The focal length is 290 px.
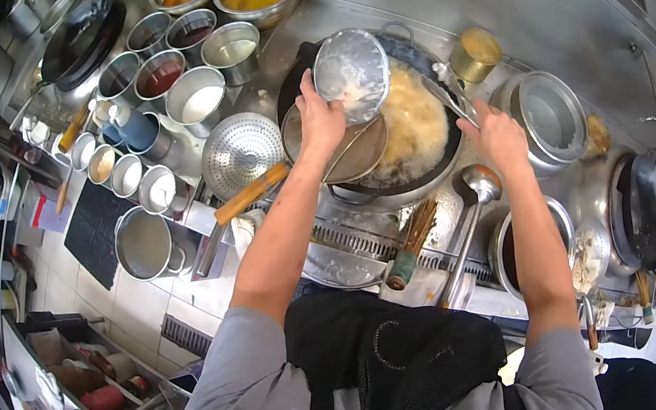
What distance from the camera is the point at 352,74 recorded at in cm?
54.9

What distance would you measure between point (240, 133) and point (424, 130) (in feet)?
1.588

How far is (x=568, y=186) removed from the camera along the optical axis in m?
0.816

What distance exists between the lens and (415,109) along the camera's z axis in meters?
0.682

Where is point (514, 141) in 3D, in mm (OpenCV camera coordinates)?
(282, -92, 370)

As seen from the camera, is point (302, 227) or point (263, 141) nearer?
point (302, 227)

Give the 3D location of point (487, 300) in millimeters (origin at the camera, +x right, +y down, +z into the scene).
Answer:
(436, 278, 697)

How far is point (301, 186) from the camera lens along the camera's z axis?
15.76 inches

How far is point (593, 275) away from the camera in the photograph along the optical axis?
663mm

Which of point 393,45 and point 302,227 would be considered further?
point 393,45

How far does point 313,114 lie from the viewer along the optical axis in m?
0.422

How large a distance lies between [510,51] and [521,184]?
797 mm

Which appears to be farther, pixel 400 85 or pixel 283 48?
pixel 283 48

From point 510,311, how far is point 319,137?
71.6 cm

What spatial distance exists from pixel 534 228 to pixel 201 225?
2.411 feet

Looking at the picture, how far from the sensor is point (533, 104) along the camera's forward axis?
2.483 feet

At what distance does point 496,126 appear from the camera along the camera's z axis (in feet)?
1.255

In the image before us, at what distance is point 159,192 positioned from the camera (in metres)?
0.699

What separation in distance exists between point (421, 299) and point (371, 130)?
42.4cm

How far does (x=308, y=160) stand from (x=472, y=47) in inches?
29.35

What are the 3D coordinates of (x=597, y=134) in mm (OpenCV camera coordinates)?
(1007, -244, 723)
